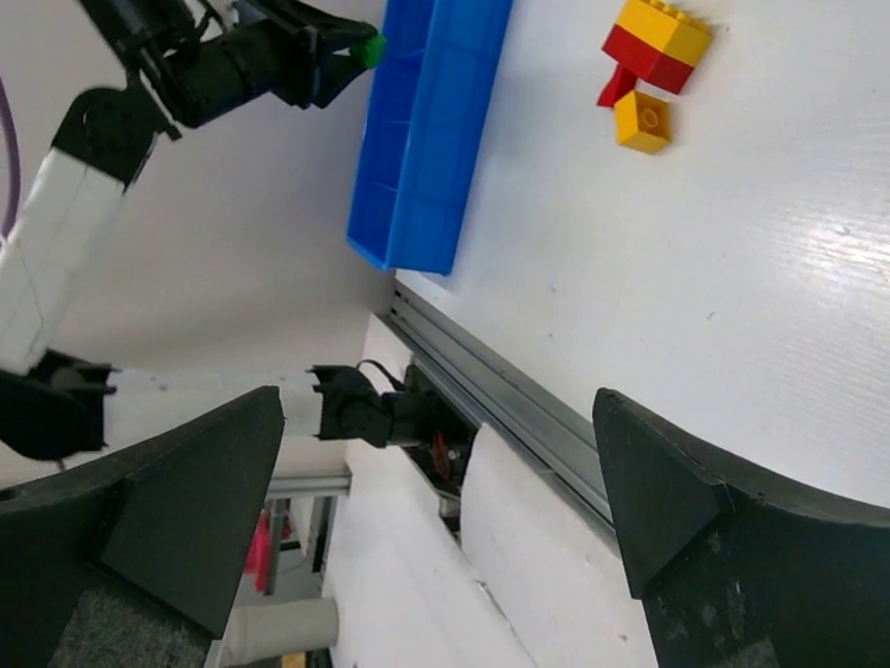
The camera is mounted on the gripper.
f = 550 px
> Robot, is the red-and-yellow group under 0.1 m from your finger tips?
No.
